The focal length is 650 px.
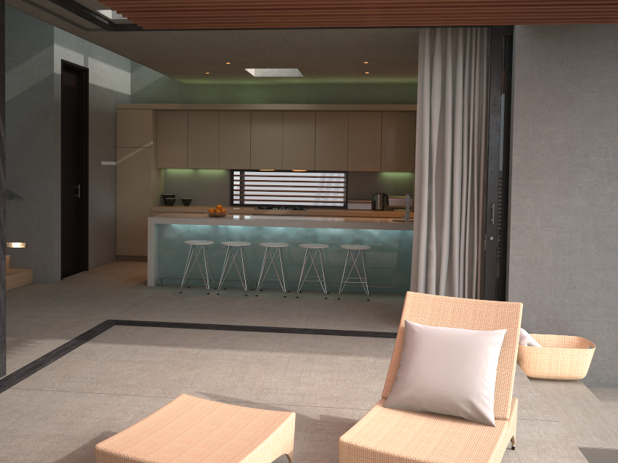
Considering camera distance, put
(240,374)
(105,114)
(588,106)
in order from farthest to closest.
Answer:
(105,114) > (588,106) > (240,374)

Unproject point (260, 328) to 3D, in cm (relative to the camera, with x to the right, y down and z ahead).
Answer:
(-48, 94, 637)

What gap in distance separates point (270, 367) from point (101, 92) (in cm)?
628

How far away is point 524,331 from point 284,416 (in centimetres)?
302

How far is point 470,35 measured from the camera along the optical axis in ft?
20.1

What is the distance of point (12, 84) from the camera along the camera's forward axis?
8405mm

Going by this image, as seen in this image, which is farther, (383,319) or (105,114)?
(105,114)

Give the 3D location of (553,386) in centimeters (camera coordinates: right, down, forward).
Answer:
(199, 126, 541)

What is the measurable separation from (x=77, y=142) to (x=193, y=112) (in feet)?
6.45

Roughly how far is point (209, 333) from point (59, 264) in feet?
11.5

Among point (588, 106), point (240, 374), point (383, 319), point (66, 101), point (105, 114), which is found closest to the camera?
point (240, 374)

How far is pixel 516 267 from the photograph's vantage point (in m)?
5.84

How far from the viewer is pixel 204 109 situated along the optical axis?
10.2m

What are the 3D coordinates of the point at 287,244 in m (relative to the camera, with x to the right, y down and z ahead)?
(-0.27, 0.16, 8.06)

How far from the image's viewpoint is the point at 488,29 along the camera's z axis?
6.09m

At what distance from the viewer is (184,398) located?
369cm

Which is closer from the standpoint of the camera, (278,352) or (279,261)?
(278,352)

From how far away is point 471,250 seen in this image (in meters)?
6.34

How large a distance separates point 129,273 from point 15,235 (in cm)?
165

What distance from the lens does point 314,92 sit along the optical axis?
10.6 metres

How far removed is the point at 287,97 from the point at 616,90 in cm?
600

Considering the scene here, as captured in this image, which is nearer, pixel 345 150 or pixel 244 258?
pixel 244 258

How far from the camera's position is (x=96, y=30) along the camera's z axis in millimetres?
6432
